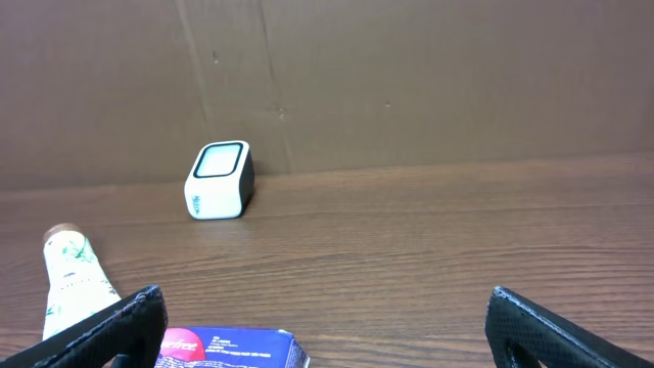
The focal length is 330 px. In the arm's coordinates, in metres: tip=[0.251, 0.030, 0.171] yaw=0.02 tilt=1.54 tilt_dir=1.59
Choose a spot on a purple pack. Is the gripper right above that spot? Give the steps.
Purple pack: at (196, 347)
Going straight down, the gripper lands: below the image
Gap right in the image ≈ -0.106 m
Gap up in the image ≈ 0.089 m
Image right, in the arm's axes = (cos(yaw), sin(yaw)) = (cos(0.02), sin(0.02)) = (1.000, 0.020)
Image up, in the arm's axes = (-sin(yaw), cos(yaw)) = (-0.020, 1.000)
Move = gap right * image right + gap up * image up = -0.106 * (1.000, 0.020) + 0.089 * (-0.020, 1.000) = (-0.108, 0.087) m
Target = tip + move = (0.251, 0.030) + (-0.108, 0.087) = (0.143, 0.117) m
Distance to move = sqrt((-0.108)^2 + 0.087^2) = 0.139 m
Lined up (within 0.02 m)? 0.139 >= 0.02, so no
